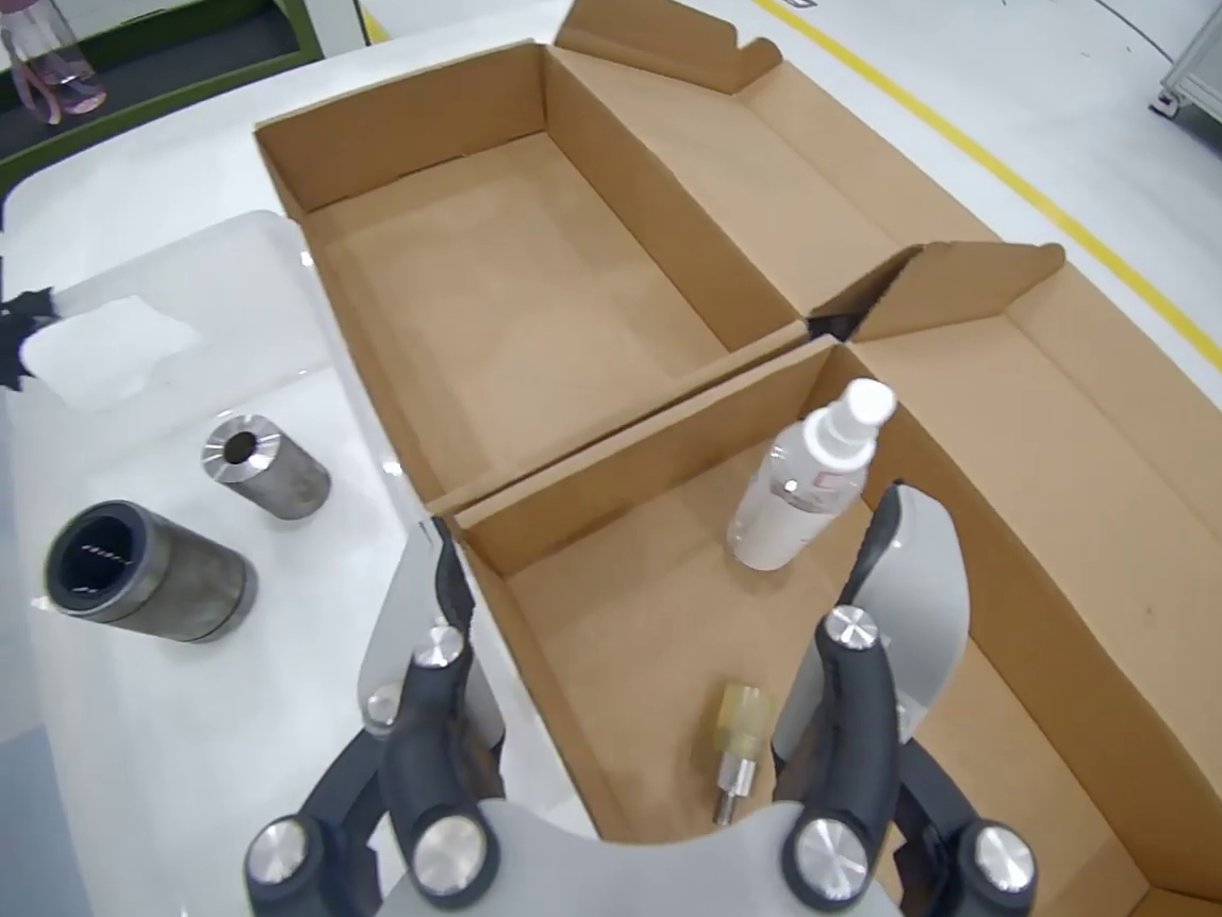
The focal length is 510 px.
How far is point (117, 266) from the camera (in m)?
0.22
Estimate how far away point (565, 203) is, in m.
0.39
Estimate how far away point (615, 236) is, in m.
0.37
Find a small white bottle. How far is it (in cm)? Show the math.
Pixel: (811, 474)
Opposite edges: (777, 437), (847, 507)
Apparent size = sqrt((847 - 777)**2 + (507 - 437)**2) = 99 px
Actual size ~ 3.9 cm
Depth = focal length * actual size / apparent size = 510 * 3.9 / 99 = 20.1 cm
